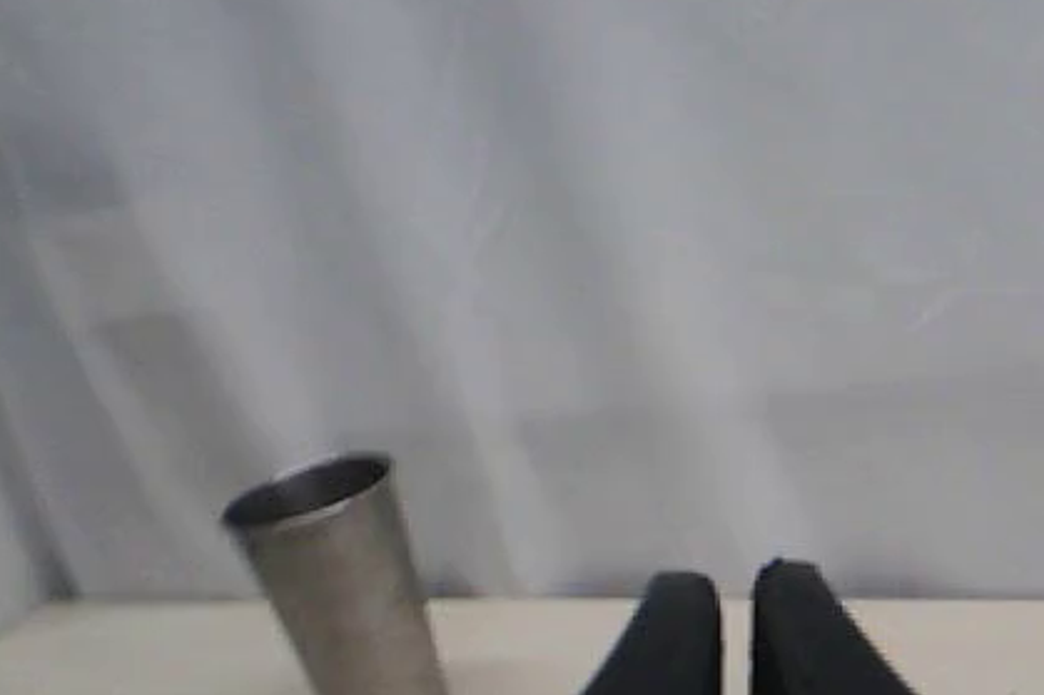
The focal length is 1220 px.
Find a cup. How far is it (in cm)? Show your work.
Position in the image: (350, 601)
Endpoints: (284, 631), (421, 585)
Span in pixels = √((421 − 284)² + (631 − 585)²) = 145 px
Real span ≈ 7.3 cm
Distance from the camera = focal length × real span / span in pixels = 1220 × 7.3 / 145 = 61.4 cm
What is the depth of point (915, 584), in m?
0.688
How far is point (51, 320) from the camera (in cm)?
80.8
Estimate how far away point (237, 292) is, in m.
0.750
